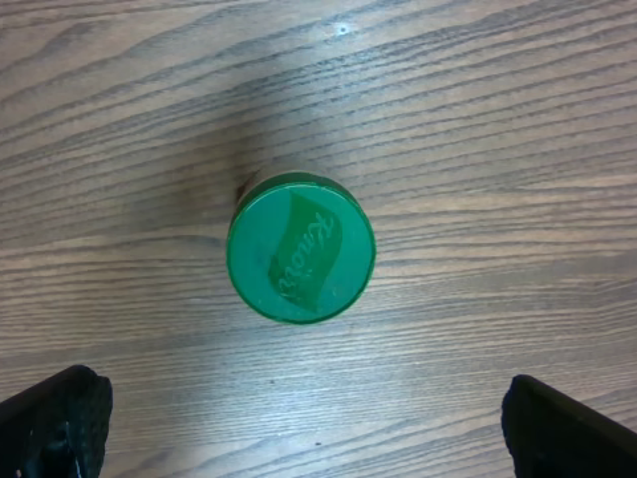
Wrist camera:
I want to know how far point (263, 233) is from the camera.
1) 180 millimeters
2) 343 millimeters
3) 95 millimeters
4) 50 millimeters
1) 180 millimeters
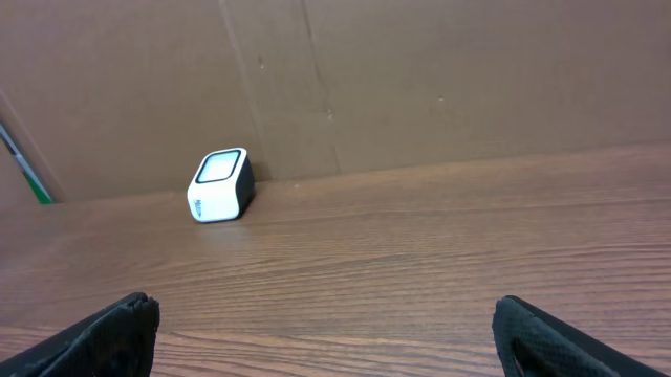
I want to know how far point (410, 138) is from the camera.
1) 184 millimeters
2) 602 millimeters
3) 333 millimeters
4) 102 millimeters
2) 602 millimeters
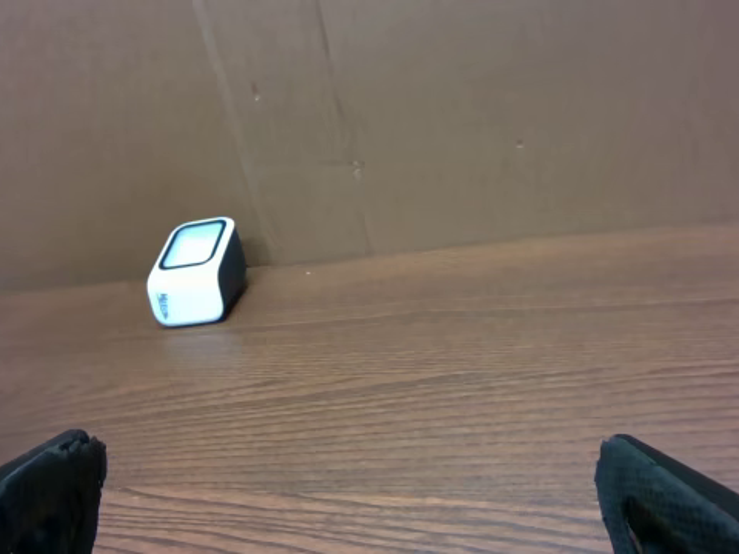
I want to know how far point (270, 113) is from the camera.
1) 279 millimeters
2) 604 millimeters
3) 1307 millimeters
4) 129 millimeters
2) 604 millimeters
